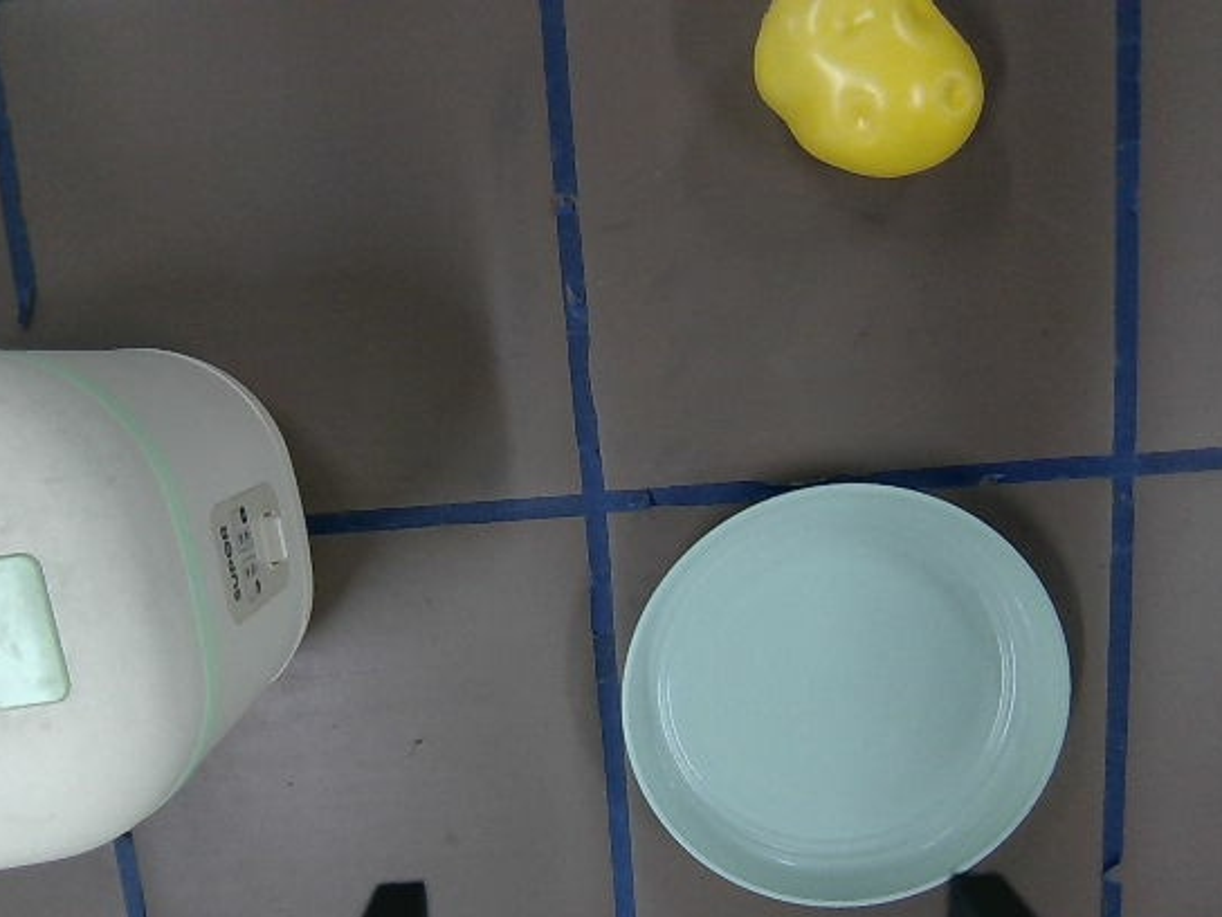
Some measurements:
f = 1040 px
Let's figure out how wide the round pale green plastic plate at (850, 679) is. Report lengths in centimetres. roughly 20.1 centimetres
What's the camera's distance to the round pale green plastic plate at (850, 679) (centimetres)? roughly 48.4 centimetres
